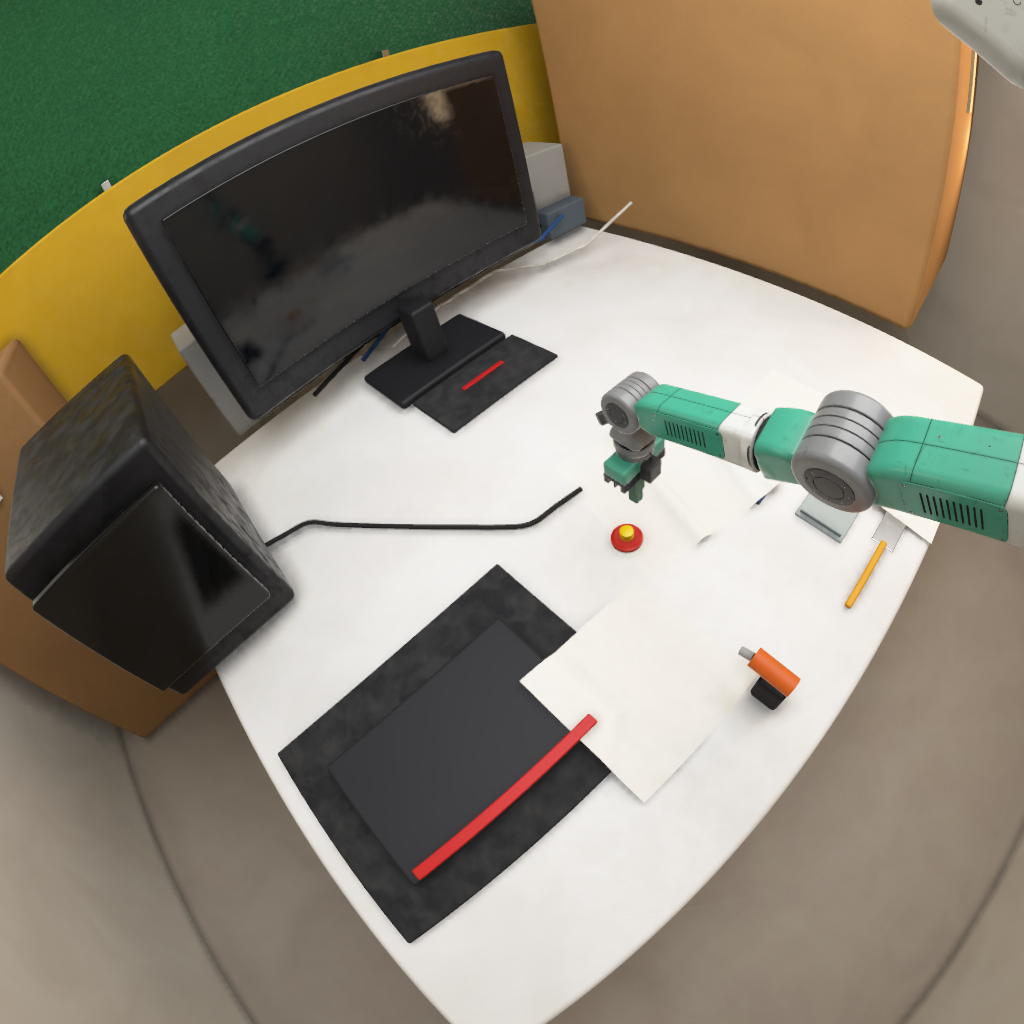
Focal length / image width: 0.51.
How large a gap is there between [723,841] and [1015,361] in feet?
8.189

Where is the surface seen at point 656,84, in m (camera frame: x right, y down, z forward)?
(0.485, -1.434, 1.291)

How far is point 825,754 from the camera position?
1.280m

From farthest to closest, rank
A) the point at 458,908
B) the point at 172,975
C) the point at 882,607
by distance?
the point at 172,975 → the point at 882,607 → the point at 458,908

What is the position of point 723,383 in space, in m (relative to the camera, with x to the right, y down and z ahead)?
(0.550, -0.334, 1.255)

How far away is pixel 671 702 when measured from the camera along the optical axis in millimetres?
818

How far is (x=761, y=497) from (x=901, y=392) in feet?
2.033

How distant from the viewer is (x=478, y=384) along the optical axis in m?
1.417

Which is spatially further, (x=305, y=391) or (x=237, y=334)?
(x=305, y=391)

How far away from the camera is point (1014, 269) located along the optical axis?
1.302m

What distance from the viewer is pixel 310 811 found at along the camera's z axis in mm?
811

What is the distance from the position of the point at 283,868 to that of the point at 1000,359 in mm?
3624

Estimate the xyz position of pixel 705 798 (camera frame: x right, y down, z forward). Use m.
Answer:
(0.311, 0.460, 0.712)

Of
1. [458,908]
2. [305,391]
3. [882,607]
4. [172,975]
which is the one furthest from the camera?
[305,391]

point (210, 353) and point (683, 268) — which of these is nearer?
point (210, 353)

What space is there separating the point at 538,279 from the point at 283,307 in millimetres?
952

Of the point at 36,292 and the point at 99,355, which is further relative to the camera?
the point at 99,355

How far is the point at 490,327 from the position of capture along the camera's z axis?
155.6 centimetres

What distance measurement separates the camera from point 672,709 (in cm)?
80.8

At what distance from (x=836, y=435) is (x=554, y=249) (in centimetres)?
175.4

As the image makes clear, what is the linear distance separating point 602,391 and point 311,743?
3.515 ft

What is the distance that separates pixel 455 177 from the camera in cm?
125.8

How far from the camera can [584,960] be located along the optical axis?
0.588m
